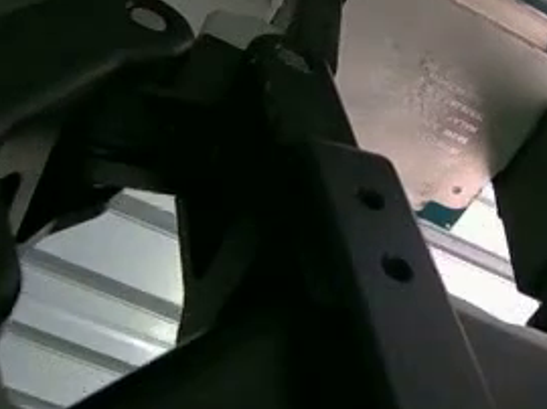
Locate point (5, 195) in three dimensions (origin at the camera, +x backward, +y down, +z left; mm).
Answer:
(-91, -1, 28)

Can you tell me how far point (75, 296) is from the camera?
0.312 metres

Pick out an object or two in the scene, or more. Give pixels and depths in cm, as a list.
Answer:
- cpu (446, 104): 14.1 cm

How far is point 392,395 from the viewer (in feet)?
0.212

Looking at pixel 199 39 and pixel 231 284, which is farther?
pixel 199 39

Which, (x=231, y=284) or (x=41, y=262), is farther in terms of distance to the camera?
(x=41, y=262)

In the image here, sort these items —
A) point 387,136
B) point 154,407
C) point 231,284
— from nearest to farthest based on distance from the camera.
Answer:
1. point 154,407
2. point 231,284
3. point 387,136

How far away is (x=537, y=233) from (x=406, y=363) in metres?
0.073

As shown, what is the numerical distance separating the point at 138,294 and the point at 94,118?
21.3cm

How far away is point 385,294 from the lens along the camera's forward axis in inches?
2.91

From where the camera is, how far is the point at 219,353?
0.074 metres

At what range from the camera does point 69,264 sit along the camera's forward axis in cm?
30.2

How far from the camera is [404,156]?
149 millimetres

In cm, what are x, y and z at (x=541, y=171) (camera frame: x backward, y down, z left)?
(-13.7, -0.6, -4.7)

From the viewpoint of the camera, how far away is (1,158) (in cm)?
8.1

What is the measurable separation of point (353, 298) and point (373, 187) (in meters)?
0.018

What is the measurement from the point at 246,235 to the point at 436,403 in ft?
0.117

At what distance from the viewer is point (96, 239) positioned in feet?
0.957
